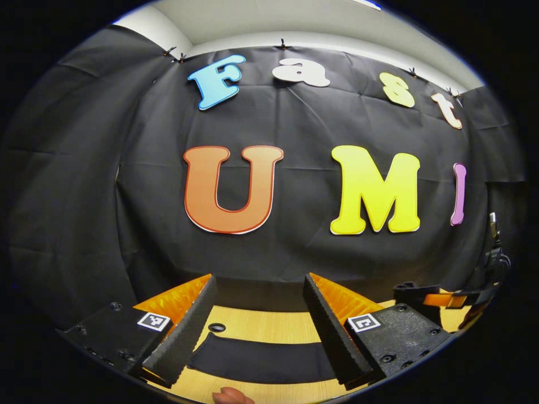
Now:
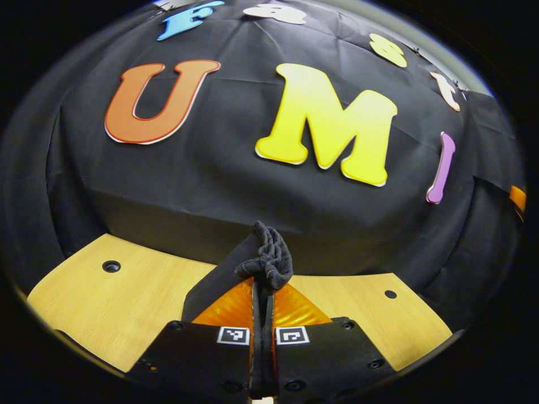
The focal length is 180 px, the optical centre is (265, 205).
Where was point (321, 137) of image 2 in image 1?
[373, 208]
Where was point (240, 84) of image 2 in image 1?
[306, 174]
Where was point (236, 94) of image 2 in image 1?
[305, 184]
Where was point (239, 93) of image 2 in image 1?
[307, 182]
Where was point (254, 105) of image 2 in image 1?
[322, 191]
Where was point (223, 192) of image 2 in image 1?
[312, 263]
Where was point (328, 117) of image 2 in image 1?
[375, 191]
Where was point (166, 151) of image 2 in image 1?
[258, 237]
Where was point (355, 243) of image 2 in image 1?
[406, 277]
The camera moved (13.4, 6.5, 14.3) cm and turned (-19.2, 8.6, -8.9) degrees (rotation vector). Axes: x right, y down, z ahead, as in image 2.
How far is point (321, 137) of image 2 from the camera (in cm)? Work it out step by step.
Same point in image 1: (373, 208)
Lens distortion: too large to triangulate
Depth ≈ 37.7 cm
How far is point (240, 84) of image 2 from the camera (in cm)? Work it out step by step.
Same point in image 1: (306, 174)
Lens distortion: too large to triangulate
Depth ≈ 33.5 cm
